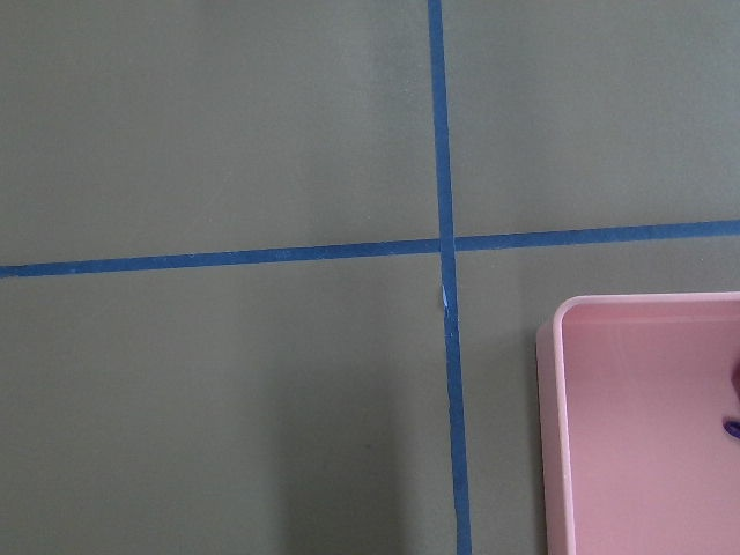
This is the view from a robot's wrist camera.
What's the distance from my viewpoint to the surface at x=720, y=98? Estimated at 14.6 in.
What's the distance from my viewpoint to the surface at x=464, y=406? Estimated at 14.6 in.
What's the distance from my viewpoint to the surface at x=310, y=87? Estimated at 16.1 in.
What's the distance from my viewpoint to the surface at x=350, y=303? Estimated at 15.3 in.
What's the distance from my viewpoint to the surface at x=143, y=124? Estimated at 16.6 in.
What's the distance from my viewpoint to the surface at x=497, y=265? Estimated at 14.9 in.
